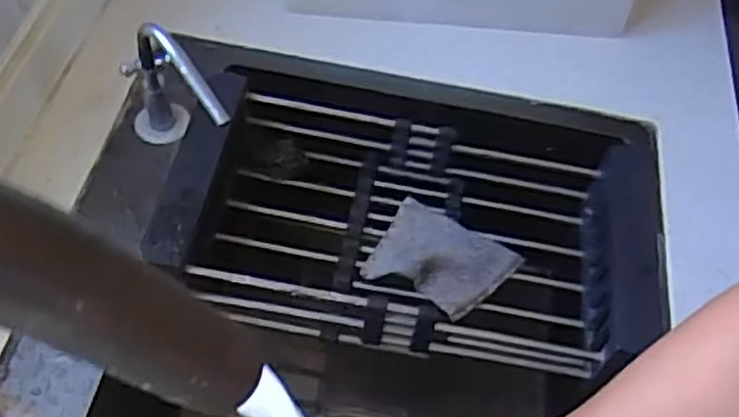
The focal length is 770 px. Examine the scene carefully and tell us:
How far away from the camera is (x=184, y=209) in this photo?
0.583 metres

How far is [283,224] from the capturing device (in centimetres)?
67.1

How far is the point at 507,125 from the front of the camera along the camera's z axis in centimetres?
66.3

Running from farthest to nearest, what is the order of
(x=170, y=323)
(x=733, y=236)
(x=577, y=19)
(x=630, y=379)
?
(x=577, y=19)
(x=733, y=236)
(x=630, y=379)
(x=170, y=323)

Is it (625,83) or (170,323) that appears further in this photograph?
(625,83)

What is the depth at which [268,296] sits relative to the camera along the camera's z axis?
569 mm

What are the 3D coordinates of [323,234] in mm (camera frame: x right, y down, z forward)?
(-40, 23, 668)

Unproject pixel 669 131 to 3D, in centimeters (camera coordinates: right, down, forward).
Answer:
(26.3, -6.7, 67.3)

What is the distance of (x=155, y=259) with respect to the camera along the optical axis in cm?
55.6

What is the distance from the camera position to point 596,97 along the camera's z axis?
2.250 feet

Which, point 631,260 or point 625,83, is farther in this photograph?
point 625,83

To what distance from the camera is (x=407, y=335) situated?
58.9 cm

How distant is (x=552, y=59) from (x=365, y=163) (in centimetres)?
19.8

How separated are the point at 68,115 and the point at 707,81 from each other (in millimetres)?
570

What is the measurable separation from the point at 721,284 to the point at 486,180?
21.6cm

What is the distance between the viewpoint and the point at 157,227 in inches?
22.67

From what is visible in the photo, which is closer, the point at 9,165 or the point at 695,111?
the point at 9,165

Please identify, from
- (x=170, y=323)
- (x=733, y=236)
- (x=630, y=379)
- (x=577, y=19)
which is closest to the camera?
(x=170, y=323)

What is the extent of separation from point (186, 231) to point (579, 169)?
343 millimetres

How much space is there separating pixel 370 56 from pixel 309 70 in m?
0.057

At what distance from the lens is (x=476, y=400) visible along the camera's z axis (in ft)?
2.654

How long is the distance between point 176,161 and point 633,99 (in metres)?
0.403

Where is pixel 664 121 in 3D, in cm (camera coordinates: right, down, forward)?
(26.1, -7.7, 67.8)
